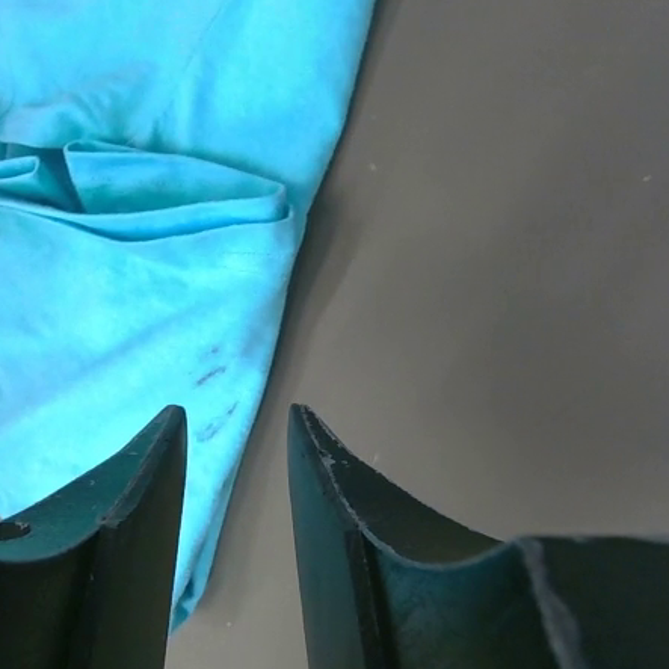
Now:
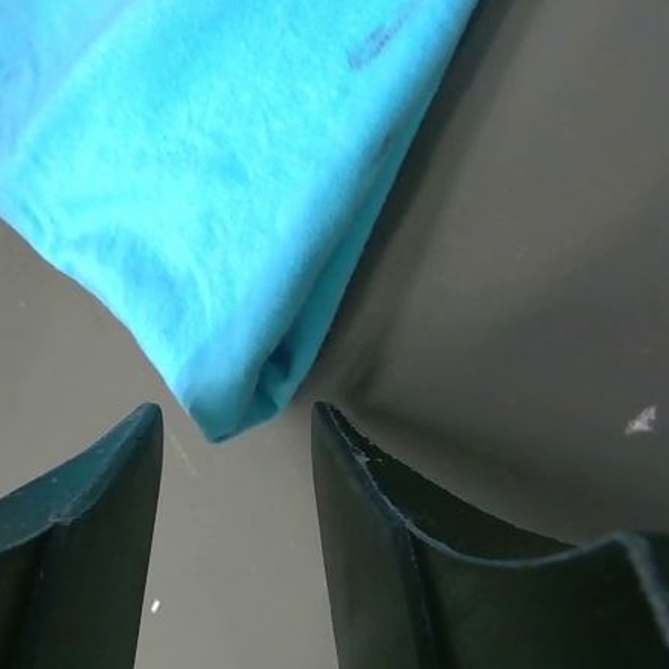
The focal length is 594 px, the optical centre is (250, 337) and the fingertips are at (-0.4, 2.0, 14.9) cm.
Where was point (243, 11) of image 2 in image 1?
[129, 410]
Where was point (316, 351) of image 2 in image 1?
[205, 580]
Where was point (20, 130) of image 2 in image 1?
out of view
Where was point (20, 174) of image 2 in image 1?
out of view
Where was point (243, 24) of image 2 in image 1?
[130, 416]
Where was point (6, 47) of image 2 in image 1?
out of view
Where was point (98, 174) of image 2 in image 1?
[43, 473]
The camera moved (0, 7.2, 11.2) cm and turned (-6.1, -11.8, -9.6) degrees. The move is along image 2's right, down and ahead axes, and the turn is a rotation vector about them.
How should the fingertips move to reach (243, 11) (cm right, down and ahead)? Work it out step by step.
Match in image 1: (129, 410)
Lens distortion: small
With the camera's turn undone = (129, 410) rotated by (6.1, 11.8, 9.6) degrees = (248, 335)
Shift in y = 335 - 11 = 324 px
Pixels from centre = 335 - 337 = -2 px
Depth = (focal length × move down - pixels from centre × move ahead) / shift = (594 × 7.2 - (-2) × 11.2) / 324 = (4276.8 - (-22.4)) / 324 = 4299.2 / 324 = 13.3 cm
Right of the camera = (x - centre x) × depth / focal length = (243 - 250) × 13.3 / 594 = -0.2 cm
Down from the camera = (y - centre y) × depth / focal length = (11 - 337) × 13.3 / 594 = -7.3 cm
From the fingertips = (right, down, depth) - fingertips = (-0.2, -7.3, 13.3) - (-0.4, 2.0, 14.9) = (0.2, -9.3, -1.6) cm
Between the fingers? no
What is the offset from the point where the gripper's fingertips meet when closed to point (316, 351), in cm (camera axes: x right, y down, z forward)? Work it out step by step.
Match in image 1: (205, 580)
Lens distortion: small
With the camera's turn undone = (205, 580) rotated by (6.1, 11.8, 9.6) degrees = (293, 509)
Shift in y = 509 - 351 = 158 px
Pixels from centre = 509 - 337 = 172 px
Depth = (focal length × move down - pixels from centre × move ahead) / shift = (594 × 7.2 - 172 × 11.2) / 158 = (4276.8 - 1926.4) / 158 = 2350.4 / 158 = 14.9 cm
Right of the camera = (x - centre x) × depth / focal length = (316 - 250) × 14.9 / 594 = 1.7 cm
Down from the camera = (y - centre y) × depth / focal length = (351 - 337) × 14.9 / 594 = 0.4 cm
From the fingertips = (right, down, depth) - fingertips = (1.7, 0.4, 14.9) - (-0.4, 2.0, 14.9) = (2.1, -1.6, 0.0) cm
Between the fingers? maybe
